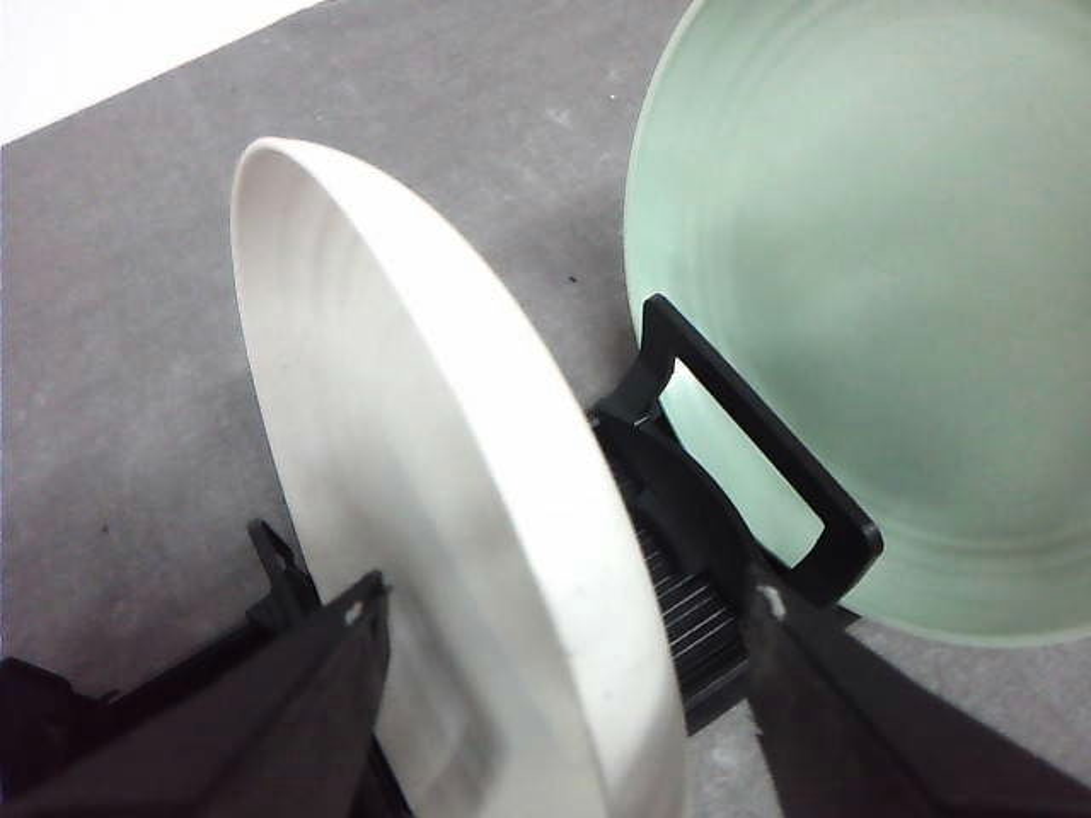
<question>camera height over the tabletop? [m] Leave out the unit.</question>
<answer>0.282</answer>
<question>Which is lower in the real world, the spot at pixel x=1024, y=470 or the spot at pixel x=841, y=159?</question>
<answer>spot at pixel x=1024, y=470</answer>
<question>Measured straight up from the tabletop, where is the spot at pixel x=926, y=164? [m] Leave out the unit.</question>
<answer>0.120</answer>
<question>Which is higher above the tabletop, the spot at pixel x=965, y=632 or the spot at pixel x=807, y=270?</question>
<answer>spot at pixel x=807, y=270</answer>
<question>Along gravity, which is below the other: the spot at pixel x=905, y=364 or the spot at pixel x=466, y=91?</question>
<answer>spot at pixel x=466, y=91</answer>
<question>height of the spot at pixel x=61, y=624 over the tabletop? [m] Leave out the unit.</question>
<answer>0.000</answer>
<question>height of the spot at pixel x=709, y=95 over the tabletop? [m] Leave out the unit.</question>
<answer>0.111</answer>
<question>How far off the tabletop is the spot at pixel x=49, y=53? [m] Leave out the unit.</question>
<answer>0.034</answer>
